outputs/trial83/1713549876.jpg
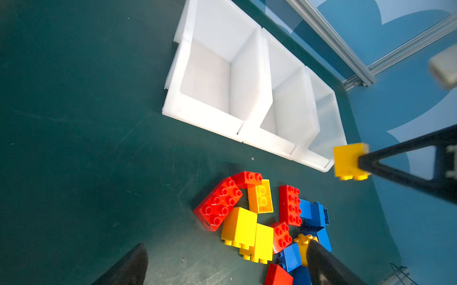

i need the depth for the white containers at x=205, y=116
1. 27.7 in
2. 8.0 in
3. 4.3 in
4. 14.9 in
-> 2.
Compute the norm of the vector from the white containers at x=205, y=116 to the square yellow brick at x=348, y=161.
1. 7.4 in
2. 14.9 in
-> 1.
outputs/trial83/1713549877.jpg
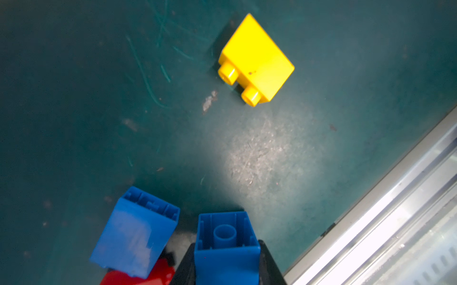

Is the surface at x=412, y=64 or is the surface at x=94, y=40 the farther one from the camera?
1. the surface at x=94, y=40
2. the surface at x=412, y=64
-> 2.
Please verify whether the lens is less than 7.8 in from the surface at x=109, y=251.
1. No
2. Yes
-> 2.
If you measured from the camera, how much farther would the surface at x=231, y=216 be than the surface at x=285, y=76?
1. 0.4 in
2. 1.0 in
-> 2.
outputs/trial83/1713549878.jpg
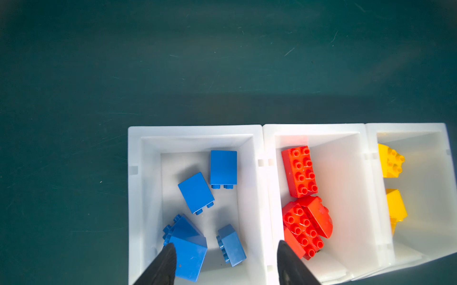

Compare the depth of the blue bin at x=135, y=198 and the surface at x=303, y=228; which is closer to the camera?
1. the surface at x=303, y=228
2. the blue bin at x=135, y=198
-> 2.
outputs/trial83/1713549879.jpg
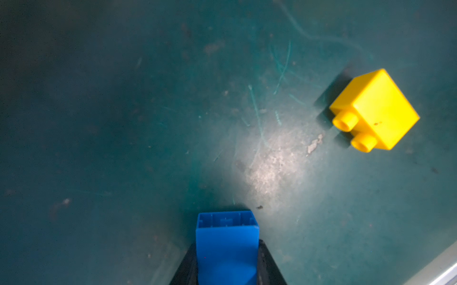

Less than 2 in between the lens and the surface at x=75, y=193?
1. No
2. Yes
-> 1.
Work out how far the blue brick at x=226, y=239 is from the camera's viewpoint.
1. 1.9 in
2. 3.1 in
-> 2.
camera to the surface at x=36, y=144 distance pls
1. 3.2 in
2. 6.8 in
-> 1.
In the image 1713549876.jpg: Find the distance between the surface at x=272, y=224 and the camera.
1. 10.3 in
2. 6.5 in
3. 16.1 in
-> 1.
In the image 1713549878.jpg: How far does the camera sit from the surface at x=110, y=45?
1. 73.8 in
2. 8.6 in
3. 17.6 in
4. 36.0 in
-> 2.
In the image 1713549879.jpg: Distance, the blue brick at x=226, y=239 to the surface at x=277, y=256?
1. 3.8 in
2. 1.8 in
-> 2.
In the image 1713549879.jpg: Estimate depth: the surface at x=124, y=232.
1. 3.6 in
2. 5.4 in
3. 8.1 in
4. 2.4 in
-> 1.
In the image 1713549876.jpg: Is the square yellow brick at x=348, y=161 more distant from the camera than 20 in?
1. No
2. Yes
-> 1.
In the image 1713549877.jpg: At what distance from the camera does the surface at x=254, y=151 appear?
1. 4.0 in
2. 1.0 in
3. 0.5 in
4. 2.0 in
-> 1.
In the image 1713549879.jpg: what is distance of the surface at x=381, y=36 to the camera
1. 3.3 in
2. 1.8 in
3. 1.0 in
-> 1.
